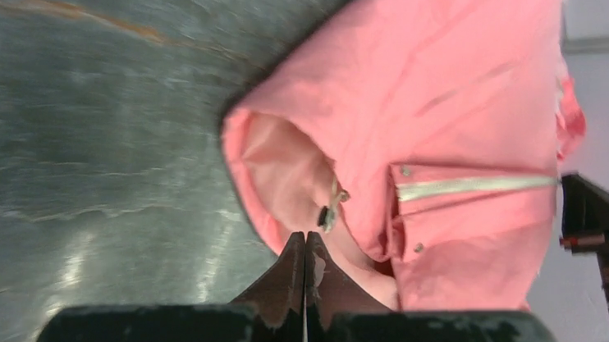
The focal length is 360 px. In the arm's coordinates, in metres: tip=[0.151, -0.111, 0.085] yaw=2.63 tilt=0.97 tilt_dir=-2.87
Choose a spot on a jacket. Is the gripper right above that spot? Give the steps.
Jacket: at (449, 98)
Where the gripper would land: (206, 205)
Error right in the picture ≈ 0.222 m
Error up in the picture ≈ 0.059 m
Picture right, in the arm's axes = (cos(yaw), sin(yaw)) = (cos(2.63), sin(2.63)) = (-0.872, 0.490)
Picture up, in the arm's axes = (-sin(yaw), cos(yaw)) = (-0.490, -0.872)
Move = error right × picture right + error up × picture up = 0.222 × (-0.872, 0.490) + 0.059 × (-0.490, -0.872) = (-0.222, 0.057) m
New position = tip + move = (0.151, -0.111) + (-0.222, 0.057) = (-0.071, -0.054) m
Distance to move = √((-0.222)² + 0.057²) = 0.229 m
Lined up (within 0.02 m)? 0.229 ≥ 0.02, so no
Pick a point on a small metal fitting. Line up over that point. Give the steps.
Small metal fitting: at (331, 207)
Where the gripper would land: (206, 205)
Error right in the picture ≈ 0.081 m
Error up in the picture ≈ -0.015 m
Picture right, in the arm's axes = (cos(yaw), sin(yaw)) = (cos(2.63), sin(2.63)) = (-0.872, 0.490)
Picture up, in the arm's axes = (-sin(yaw), cos(yaw)) = (-0.490, -0.872)
Move = error right × picture right + error up × picture up = 0.081 × (-0.872, 0.490) + (-0.015) × (-0.490, -0.872) = (-0.063, 0.053) m
New position = tip + move = (0.151, -0.111) + (-0.063, 0.053) = (0.088, -0.058) m
Distance to move = √((-0.063)² + 0.053²) = 0.082 m
Lined up already (within 0.02 m)? 0.082 ≥ 0.02, so no
